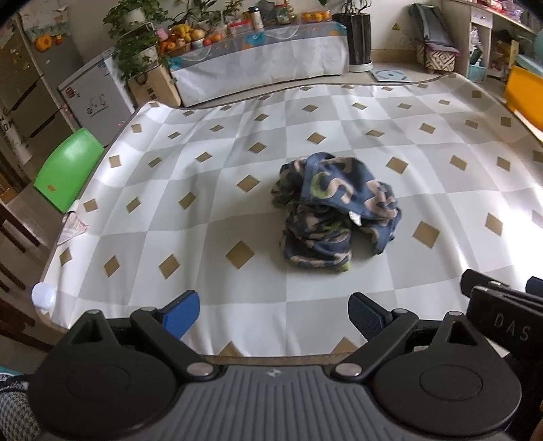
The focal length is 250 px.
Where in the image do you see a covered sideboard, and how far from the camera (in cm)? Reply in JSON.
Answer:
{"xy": [265, 64], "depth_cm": 145.7}

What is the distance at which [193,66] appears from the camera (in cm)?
141.8

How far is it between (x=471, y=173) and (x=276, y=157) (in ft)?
1.67

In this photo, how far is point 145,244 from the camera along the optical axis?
21.53 inches

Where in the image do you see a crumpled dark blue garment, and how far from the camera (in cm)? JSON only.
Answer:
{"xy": [336, 210], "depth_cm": 39.8}

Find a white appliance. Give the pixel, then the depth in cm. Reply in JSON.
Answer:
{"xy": [95, 102], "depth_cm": 136.2}

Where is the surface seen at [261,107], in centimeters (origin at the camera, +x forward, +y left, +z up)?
(87.3, 4.3, 48.3)

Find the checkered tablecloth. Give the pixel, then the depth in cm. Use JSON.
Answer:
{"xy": [204, 217], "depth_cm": 55.3}

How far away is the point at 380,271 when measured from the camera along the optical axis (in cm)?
38.2

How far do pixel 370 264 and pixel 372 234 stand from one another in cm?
4.9

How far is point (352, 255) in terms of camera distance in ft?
1.34

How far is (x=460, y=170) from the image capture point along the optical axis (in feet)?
1.53

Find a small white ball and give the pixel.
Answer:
(43, 296)

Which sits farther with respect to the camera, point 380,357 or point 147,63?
point 147,63

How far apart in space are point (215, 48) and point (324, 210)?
1628 millimetres

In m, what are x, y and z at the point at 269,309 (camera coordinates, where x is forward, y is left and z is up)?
(0.389, 0.005, -0.118)

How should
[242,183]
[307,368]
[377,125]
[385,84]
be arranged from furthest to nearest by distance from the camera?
[385,84] → [377,125] → [242,183] → [307,368]

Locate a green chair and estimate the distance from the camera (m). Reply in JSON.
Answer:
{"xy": [68, 170], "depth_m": 0.589}

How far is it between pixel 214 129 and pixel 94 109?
1422 mm

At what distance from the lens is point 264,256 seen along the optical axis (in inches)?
17.59

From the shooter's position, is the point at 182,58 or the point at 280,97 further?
the point at 182,58

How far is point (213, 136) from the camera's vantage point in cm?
81.0

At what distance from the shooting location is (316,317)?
0.37m
